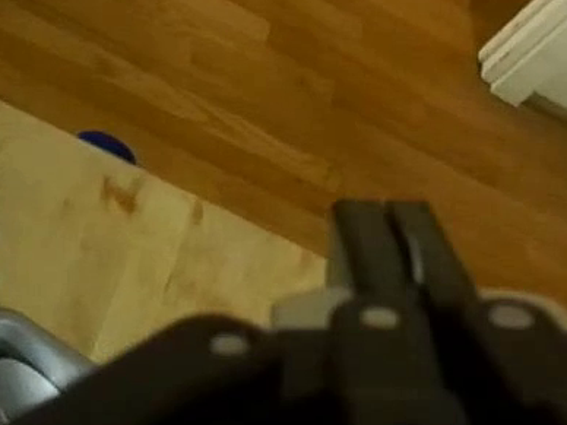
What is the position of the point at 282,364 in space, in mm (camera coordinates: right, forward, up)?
(0, 127, -18)

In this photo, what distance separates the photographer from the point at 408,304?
13.6 cm

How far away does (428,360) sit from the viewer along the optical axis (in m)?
0.122

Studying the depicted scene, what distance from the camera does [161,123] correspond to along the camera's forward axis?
1.597 m

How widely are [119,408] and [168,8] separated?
165.5 cm

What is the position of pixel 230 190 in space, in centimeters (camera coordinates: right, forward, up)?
(-8.1, 160.0, 3.3)

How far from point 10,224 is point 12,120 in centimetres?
5.7

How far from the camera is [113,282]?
0.502 m

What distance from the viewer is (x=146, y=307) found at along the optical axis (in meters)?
0.504

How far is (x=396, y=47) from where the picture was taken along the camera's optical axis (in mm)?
1930

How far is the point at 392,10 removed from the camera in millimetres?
1972

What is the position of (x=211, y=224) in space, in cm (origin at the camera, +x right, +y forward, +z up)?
(-3.7, 54.4, -0.6)

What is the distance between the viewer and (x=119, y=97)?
1.581m

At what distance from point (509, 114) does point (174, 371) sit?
193.1 cm

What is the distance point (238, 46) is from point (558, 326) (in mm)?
1645

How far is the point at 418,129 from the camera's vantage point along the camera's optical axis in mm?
1862
